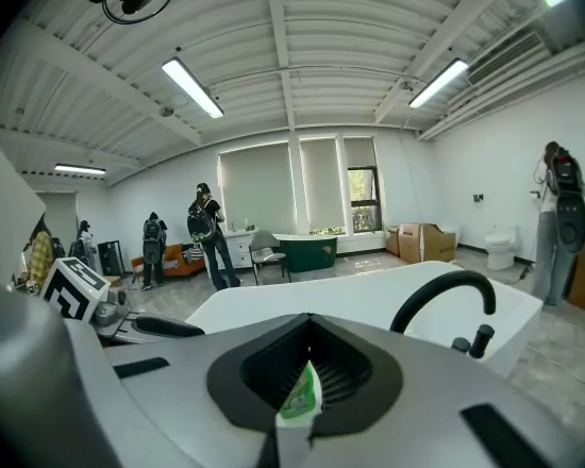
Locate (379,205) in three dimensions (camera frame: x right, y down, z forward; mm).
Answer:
(1891, -634, 3199)

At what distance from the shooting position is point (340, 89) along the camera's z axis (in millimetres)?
1940

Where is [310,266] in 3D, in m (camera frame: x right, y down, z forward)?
(0.284, 0.534, 2.586)

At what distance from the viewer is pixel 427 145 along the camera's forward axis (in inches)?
104.24

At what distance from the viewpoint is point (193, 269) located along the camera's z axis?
9.409ft

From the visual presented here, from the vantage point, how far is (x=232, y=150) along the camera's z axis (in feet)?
10.198

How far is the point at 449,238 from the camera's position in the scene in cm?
185.6

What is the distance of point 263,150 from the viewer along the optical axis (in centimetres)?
311.4

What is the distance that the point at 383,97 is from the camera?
6.543 ft

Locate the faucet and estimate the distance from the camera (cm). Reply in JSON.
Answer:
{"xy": [447, 280], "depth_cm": 15.2}

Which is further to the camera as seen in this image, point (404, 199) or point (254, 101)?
point (404, 199)

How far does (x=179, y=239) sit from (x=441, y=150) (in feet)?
20.014

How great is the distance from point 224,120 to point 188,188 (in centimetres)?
162.5

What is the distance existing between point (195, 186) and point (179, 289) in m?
2.118

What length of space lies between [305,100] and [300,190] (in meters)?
1.622

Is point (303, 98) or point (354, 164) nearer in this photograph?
point (303, 98)

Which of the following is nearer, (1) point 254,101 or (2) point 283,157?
(1) point 254,101

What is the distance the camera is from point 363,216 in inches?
132.26
